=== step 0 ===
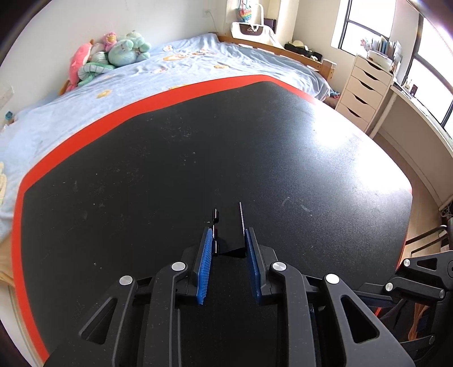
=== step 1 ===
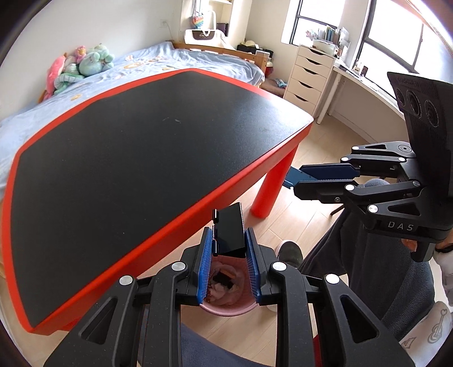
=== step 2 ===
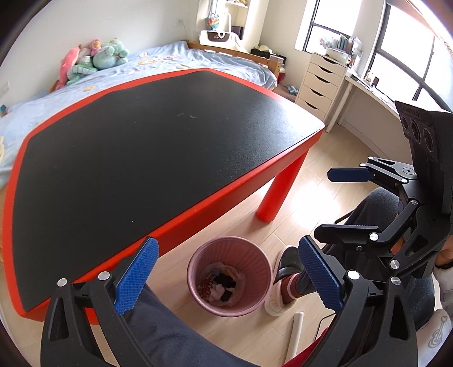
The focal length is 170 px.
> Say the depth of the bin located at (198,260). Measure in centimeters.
43.3 centimetres
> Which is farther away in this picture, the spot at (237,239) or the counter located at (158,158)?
the spot at (237,239)
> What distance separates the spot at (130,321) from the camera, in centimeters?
19.4 centimetres
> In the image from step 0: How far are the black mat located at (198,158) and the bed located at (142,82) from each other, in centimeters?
58.4 centimetres
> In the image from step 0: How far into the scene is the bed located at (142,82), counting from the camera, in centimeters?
52.3 centimetres
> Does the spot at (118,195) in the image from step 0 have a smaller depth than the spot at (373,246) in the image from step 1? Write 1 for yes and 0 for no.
1
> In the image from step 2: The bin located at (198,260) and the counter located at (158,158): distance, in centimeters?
31.4 centimetres
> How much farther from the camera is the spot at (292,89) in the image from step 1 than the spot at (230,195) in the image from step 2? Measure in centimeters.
112.4 centimetres
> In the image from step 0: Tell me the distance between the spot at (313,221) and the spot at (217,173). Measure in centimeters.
11.9 centimetres
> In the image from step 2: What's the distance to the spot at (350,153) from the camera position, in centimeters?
127.2 centimetres
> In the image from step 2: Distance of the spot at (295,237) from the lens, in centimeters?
70.1 centimetres
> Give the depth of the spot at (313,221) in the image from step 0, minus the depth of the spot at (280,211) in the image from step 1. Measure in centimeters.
-59.2 centimetres
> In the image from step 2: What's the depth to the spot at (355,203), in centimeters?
88.8 centimetres
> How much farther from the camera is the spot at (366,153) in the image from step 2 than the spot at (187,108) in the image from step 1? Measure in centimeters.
105.2 centimetres
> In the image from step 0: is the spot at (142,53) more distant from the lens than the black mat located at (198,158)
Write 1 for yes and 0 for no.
1
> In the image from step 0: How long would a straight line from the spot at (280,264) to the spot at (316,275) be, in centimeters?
9.5 centimetres
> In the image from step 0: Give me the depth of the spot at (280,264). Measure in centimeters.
7.8 centimetres
